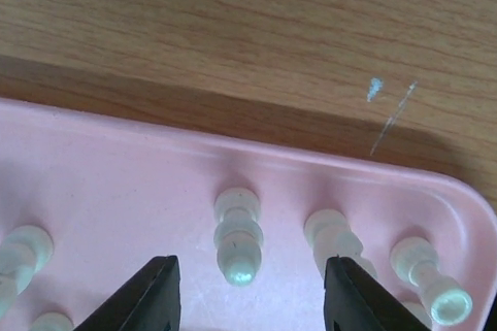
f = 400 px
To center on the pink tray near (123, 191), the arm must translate left.
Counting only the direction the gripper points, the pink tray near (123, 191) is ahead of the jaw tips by 49 mm.
